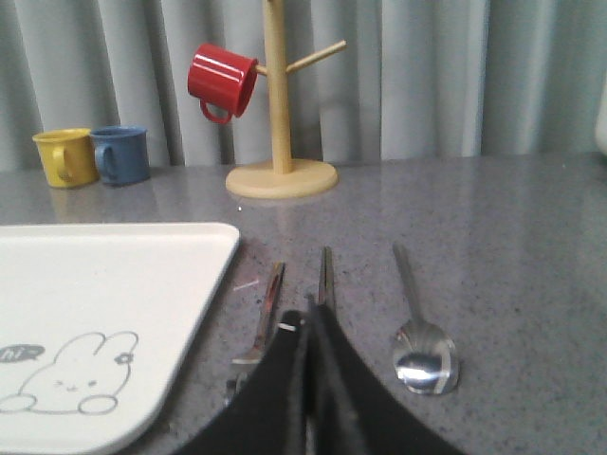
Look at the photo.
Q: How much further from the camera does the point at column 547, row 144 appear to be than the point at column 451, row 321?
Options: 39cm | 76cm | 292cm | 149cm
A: 39cm
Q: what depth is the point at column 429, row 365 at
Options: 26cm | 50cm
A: 26cm
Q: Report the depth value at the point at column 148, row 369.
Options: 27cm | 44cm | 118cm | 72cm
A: 27cm
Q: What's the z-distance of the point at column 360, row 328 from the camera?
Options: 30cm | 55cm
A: 30cm
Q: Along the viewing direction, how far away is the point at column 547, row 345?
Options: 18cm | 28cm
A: 28cm
